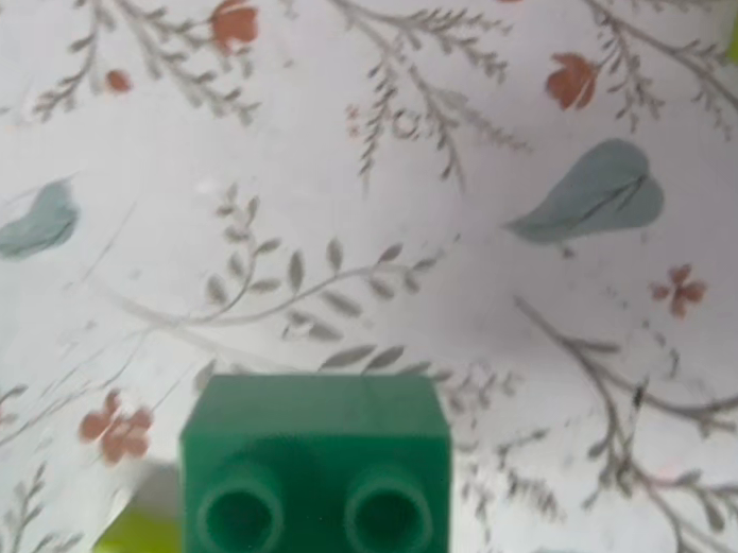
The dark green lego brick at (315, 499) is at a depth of 8.0 cm.
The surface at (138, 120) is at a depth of 16.6 cm.
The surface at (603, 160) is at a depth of 16.5 cm.
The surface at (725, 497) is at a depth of 17.0 cm.
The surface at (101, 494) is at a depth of 17.3 cm.
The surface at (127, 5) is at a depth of 16.4 cm.
